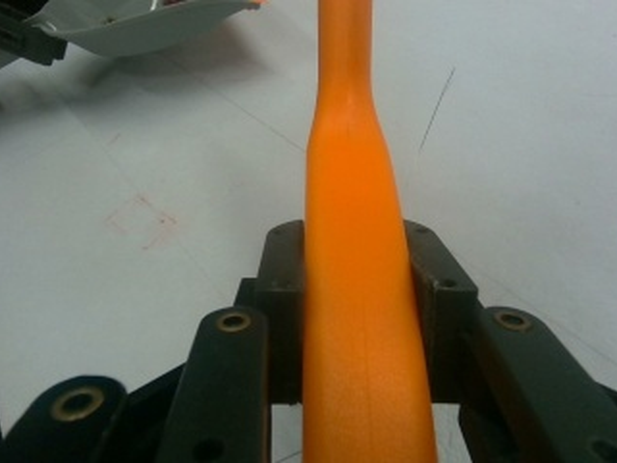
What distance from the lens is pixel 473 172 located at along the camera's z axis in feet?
0.719

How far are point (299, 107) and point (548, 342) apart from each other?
24.5cm

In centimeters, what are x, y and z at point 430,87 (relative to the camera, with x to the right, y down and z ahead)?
(7.9, -9.3, 26.9)

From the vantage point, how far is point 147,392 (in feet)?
0.214

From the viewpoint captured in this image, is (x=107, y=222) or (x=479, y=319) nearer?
(x=479, y=319)

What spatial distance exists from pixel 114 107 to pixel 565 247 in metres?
0.323

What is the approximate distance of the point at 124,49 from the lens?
30.6 cm

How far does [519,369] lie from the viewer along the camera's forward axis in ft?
0.192

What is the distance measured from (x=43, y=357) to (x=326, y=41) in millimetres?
192

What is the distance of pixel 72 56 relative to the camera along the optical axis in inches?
15.68

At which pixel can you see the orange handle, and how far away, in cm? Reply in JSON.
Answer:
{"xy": [361, 240], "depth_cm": 9.0}

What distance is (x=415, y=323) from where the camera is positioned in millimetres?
80

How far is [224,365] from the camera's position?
0.060 meters

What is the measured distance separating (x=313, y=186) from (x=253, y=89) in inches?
9.00

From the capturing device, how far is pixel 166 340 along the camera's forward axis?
193mm

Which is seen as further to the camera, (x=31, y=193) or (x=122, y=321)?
(x=31, y=193)

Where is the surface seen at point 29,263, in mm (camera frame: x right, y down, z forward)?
(-161, 18, 241)
